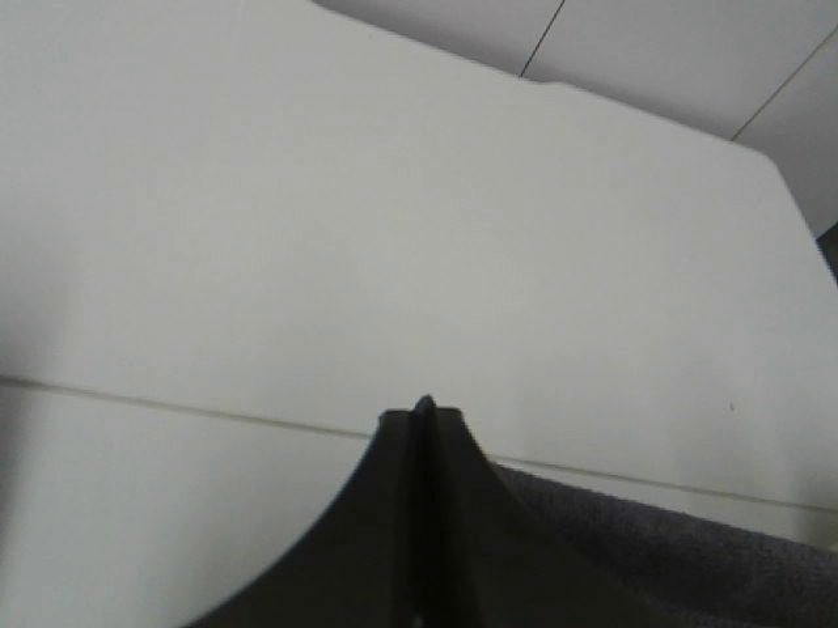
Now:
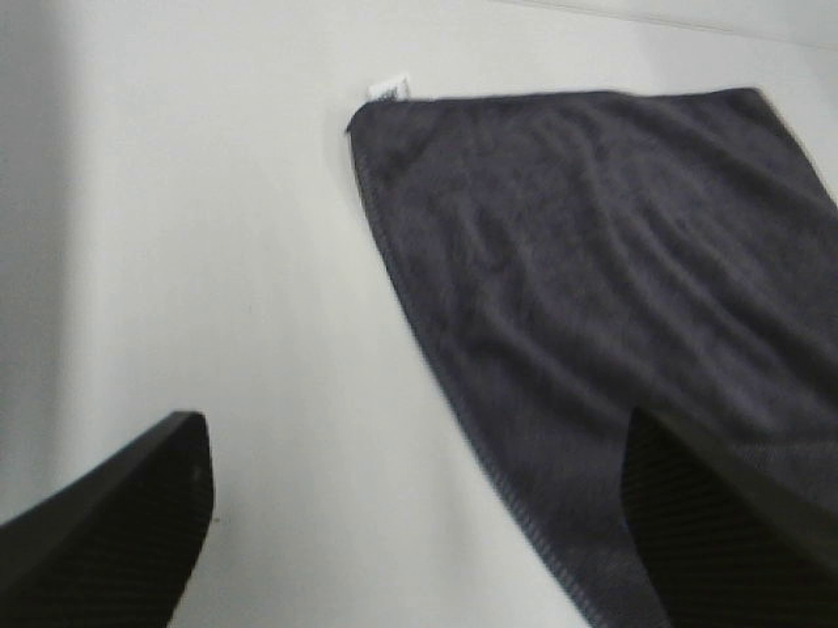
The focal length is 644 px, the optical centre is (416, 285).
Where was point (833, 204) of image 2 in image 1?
out of view
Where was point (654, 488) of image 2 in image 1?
on the gripper
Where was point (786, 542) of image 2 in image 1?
on the gripper
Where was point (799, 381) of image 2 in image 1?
out of view
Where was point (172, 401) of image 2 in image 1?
out of view
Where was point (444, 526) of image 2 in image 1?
out of view
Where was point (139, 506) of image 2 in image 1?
on the gripper
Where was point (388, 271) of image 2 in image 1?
out of view
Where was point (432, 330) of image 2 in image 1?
out of view
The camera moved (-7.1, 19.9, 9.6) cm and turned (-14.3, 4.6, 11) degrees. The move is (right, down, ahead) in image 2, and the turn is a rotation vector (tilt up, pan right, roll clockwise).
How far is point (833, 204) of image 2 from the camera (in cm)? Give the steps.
In image 1: out of view, so can't triangulate
Depth ≈ 41.3 cm
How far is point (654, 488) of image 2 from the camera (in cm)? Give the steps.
In image 1: it moves with the camera, so can't triangulate
Depth ≈ 10.8 cm
